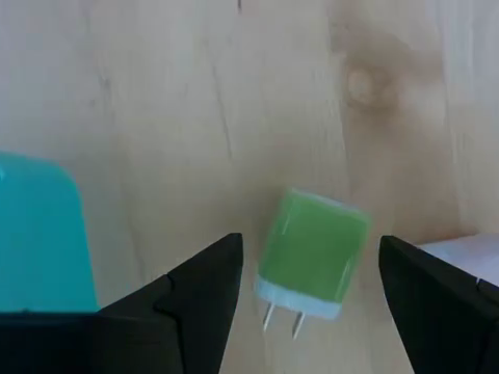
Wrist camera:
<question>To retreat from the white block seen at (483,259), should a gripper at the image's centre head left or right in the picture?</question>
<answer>Left</answer>
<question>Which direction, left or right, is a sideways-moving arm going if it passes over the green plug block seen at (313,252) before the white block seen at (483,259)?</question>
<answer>Right</answer>
